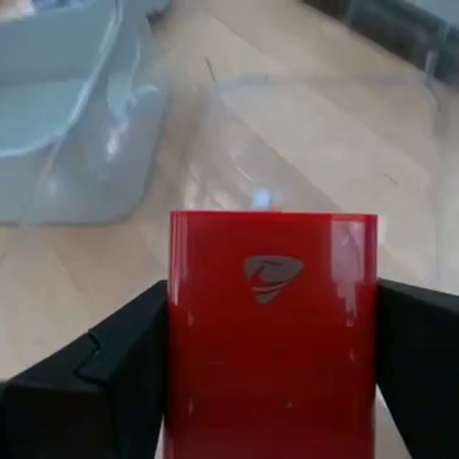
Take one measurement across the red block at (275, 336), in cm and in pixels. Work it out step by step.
True size ≈ 4.1 cm
Endpoints: (169, 334), (373, 338)
Apparent size = √((373 - 169)² + (338 - 334)²) = 204 px
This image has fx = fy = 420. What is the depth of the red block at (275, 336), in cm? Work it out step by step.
Depth = focal length × true size / apparent size = 420 × 4.1 / 204 = 8.4 cm
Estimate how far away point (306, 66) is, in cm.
26.7
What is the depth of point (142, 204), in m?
0.253
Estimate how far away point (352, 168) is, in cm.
22.6
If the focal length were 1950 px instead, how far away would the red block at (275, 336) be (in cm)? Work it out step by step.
Depth = focal length × true size / apparent size = 1950 × 4.1 / 204 = 39.2 cm
